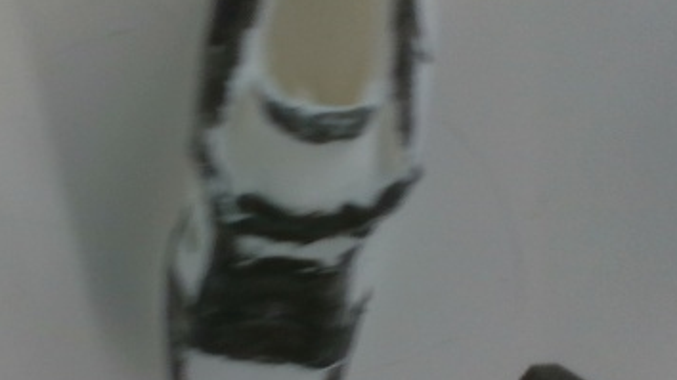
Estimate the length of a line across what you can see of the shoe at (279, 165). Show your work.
Physical size ≈ 5.1 cm
Edge pixels: (192, 150), (411, 189)
Size in pixels = √((411 − 192)² + (189 − 150)²) = 222 px
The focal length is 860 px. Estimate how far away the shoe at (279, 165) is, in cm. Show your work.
Distance from the camera = focal length × physical size ÷ size in pixels = 860 × 5.1 ÷ 222 = 19.8 cm
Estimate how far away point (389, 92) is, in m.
0.187
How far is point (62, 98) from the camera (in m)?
0.235
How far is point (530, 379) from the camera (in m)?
0.114
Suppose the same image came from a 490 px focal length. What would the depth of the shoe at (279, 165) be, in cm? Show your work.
Distance from the camera = focal length × physical size ÷ size in pixels = 490 × 5.1 ÷ 222 = 11.3 cm
